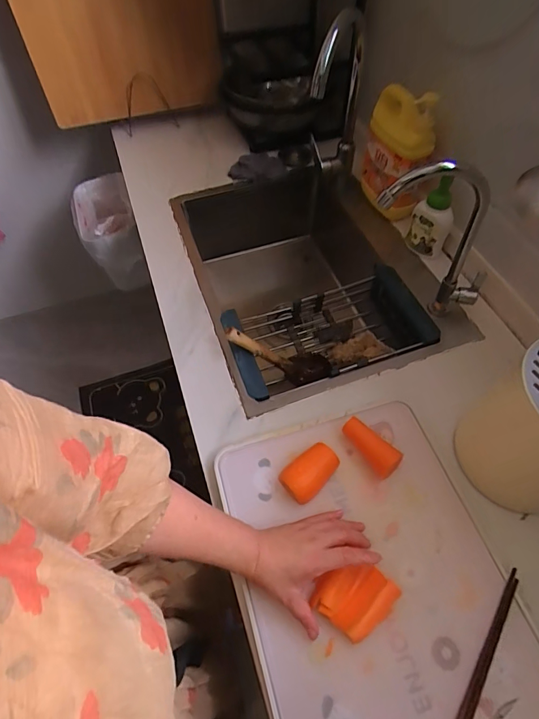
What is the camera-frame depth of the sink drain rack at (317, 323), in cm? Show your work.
Edges: (235, 359), (417, 298)
Actual size across the line of sight ≈ 37.4 cm
Size in pixels = √((417 − 235)² + (359 − 298)²) = 192 px
Focal length ≈ 400 px
Depth = focal length × actual size ÷ size in pixels = 400 × 37.4 ÷ 192 = 77.9 cm
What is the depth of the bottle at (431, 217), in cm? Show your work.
Edges: (449, 175), (417, 254)
Actual size across the line of sight ≈ 16.4 cm
Size in pixels = √((449 − 417)² + (254 − 175)²) = 85 px
Depth = focal length × actual size ÷ size in pixels = 400 × 16.4 ÷ 85 = 77.2 cm
